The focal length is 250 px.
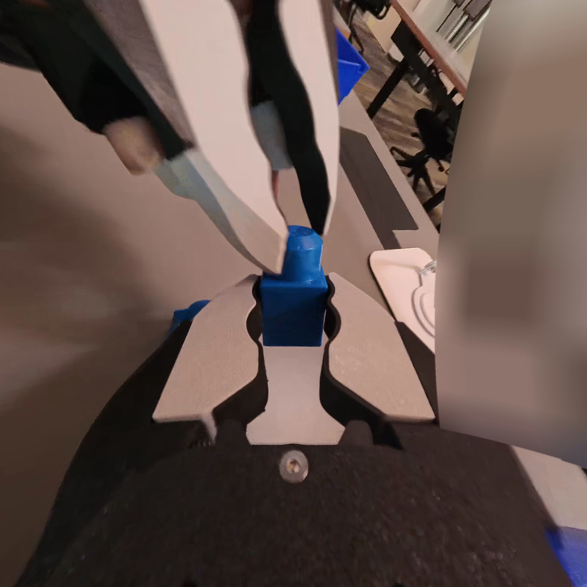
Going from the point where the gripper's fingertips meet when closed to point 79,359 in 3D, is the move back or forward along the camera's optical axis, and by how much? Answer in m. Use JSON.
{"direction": "forward", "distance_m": 0.023}

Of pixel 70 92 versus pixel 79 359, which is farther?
pixel 79 359

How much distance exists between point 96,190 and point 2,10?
0.466 feet

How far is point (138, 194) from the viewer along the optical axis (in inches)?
9.35

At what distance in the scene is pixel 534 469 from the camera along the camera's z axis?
335 millimetres

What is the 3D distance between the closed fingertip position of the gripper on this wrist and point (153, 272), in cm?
14.1

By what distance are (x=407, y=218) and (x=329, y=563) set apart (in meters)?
0.518

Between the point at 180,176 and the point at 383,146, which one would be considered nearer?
the point at 180,176

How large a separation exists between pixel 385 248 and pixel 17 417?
0.426 metres

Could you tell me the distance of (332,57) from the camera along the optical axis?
0.099 meters

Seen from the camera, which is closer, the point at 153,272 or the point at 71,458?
the point at 71,458

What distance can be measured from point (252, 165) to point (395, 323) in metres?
0.075

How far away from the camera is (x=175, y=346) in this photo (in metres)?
0.083

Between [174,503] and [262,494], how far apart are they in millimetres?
16

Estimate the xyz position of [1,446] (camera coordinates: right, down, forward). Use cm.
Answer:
(-16.2, 8.5, 13.7)

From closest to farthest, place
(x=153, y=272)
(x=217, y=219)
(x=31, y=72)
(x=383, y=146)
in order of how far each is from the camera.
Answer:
(x=217, y=219)
(x=153, y=272)
(x=31, y=72)
(x=383, y=146)

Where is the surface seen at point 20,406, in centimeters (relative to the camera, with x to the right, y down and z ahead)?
(-16.2, 6.7, 14.6)

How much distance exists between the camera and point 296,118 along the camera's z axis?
99mm

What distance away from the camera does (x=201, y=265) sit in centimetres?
23.7

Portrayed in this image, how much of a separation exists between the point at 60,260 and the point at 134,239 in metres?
0.053

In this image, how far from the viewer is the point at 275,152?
119 millimetres

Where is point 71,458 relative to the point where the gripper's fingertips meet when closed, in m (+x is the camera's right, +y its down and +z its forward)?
(-0.133, 0.107, 0.003)

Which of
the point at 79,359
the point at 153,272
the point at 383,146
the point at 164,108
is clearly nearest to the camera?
the point at 164,108

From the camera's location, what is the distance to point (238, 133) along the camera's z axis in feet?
0.240

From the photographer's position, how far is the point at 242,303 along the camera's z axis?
0.338ft

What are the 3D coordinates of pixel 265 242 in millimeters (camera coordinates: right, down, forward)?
(-11, -19, 92)

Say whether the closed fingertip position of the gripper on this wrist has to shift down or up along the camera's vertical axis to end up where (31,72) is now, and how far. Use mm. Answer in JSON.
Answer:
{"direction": "up", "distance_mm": 205}
